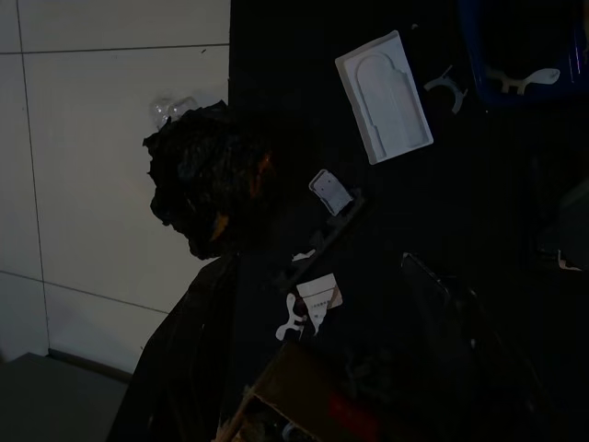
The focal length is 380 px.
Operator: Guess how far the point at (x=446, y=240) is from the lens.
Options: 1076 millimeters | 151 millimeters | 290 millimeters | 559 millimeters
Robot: 559 millimeters
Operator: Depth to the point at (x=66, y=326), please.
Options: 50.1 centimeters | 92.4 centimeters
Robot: 92.4 centimeters
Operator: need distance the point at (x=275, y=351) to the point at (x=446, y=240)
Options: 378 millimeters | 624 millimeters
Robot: 378 millimeters
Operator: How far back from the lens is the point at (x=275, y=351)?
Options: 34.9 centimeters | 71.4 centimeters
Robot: 71.4 centimeters
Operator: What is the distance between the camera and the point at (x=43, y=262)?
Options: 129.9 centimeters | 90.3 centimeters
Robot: 90.3 centimeters
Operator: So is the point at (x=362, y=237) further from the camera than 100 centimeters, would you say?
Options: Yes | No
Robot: No
